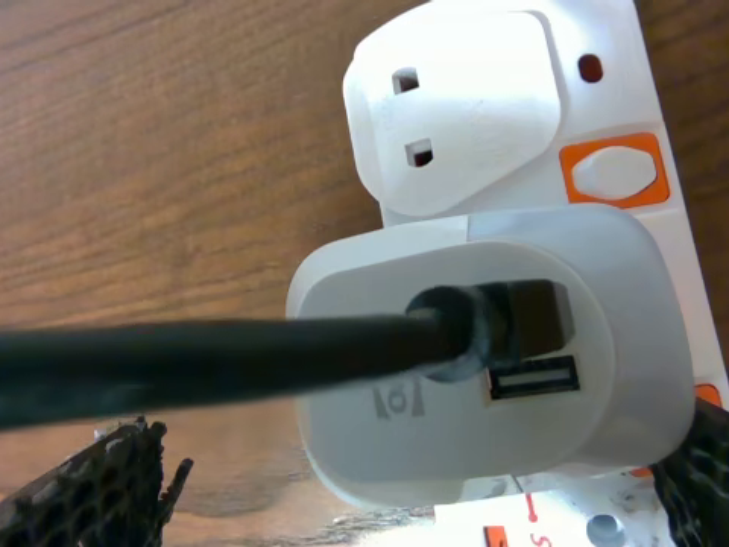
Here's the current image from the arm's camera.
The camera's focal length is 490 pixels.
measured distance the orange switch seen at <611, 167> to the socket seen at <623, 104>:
1.4 cm
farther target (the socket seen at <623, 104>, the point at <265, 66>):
The point at <265, 66>
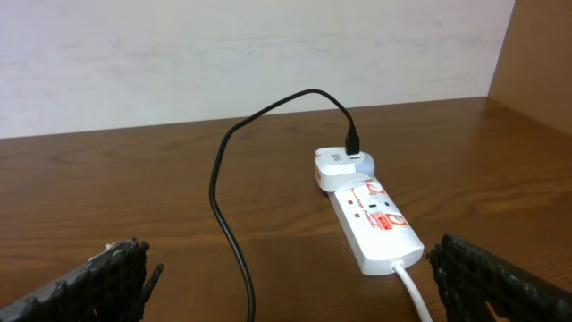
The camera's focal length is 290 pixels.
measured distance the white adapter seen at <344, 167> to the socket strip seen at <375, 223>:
7.2 cm
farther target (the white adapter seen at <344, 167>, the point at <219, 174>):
The point at <219, 174>
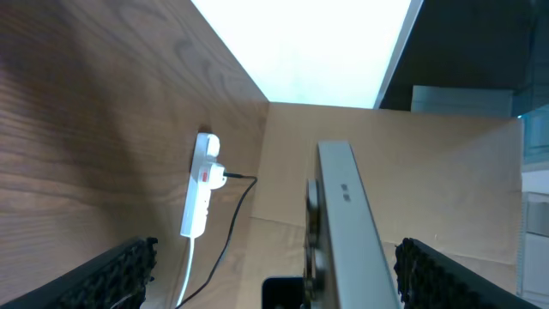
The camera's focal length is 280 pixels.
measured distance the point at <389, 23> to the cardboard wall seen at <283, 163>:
57.1 cm
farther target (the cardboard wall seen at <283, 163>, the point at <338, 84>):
The cardboard wall seen at <283, 163>
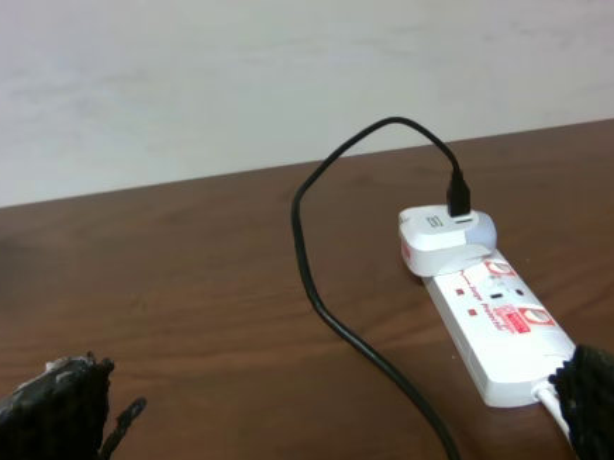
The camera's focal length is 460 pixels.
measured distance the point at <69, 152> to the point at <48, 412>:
58.8 cm
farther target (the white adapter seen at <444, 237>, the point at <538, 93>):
The point at <538, 93>
